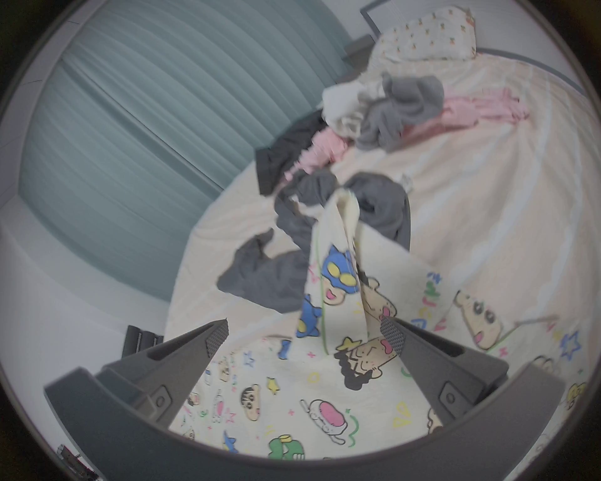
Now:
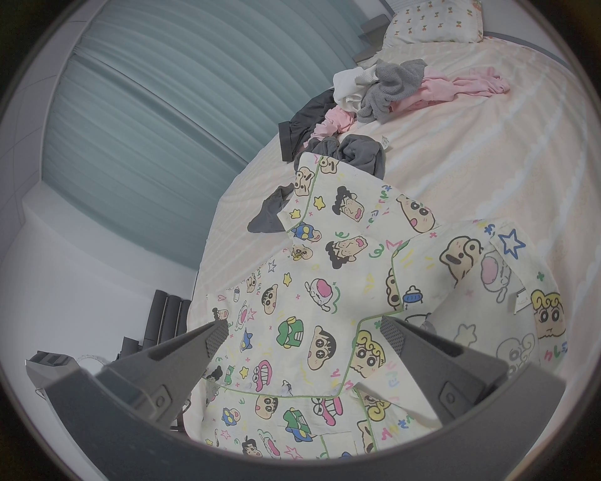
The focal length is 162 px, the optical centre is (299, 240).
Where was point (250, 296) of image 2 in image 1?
[225, 387]
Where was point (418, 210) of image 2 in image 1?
[483, 316]
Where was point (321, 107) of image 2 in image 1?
[307, 130]
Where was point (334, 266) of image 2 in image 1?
[349, 384]
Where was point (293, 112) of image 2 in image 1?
[274, 137]
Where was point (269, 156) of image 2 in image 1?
[244, 186]
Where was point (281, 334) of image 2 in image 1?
[274, 452]
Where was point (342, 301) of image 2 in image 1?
[362, 433]
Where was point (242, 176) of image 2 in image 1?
[216, 206]
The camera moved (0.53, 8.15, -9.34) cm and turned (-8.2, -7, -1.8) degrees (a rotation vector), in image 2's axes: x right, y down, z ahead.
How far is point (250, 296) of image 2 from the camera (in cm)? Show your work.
Same point in image 1: (225, 387)
Lens distortion: too large to triangulate
Estimated depth ≈ 32.5 cm
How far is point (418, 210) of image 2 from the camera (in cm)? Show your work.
Same point in image 1: (483, 316)
Lens distortion: too large to triangulate
Estimated depth ≈ 15.1 cm
